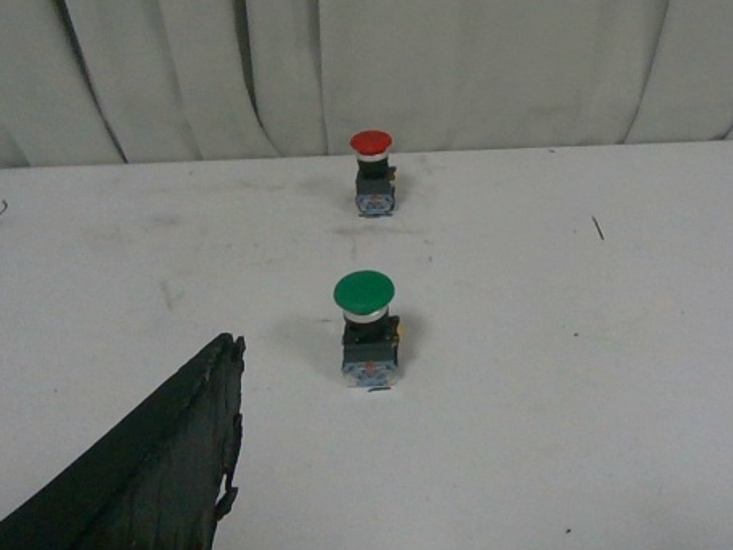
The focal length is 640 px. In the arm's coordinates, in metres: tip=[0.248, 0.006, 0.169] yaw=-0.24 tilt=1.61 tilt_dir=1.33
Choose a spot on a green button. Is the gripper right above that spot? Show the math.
Green button: pixel (365, 293)
Where the gripper would land: below the image
Error right in the image ~ -0.052 m
Error up in the image ~ 0.247 m
Image right, in the arm's axes = (cos(yaw), sin(yaw)) = (cos(-0.24), sin(-0.24)) = (0.971, -0.238)
Image up, in the arm's axes = (-sin(yaw), cos(yaw)) = (0.238, 0.971)
Move = error right * image right + error up * image up = -0.052 * (0.971, -0.238) + 0.247 * (0.238, 0.971) = (0.008, 0.252) m
Target = tip + move = (0.248, 0.006) + (0.008, 0.252) = (0.256, 0.258) m
Distance to move = sqrt(0.008**2 + 0.252**2) = 0.252 m
Lined up (within 0.02 m)? 0.252 >= 0.02, so no
